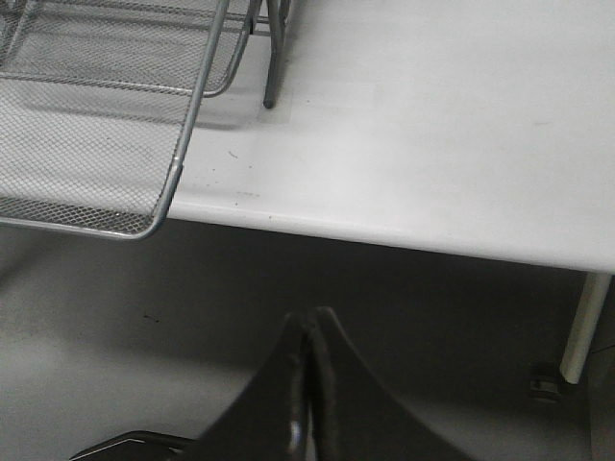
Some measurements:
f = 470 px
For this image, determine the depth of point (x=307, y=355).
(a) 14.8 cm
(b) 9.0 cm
b
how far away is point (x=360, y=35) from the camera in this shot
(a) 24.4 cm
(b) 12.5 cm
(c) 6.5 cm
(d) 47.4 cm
d
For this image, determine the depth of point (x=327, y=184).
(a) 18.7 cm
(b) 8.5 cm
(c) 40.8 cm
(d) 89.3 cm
c
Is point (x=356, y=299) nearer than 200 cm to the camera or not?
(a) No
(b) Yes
b
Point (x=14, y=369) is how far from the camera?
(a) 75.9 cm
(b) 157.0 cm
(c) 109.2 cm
c
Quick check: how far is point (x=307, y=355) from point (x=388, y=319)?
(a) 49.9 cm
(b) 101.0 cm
b
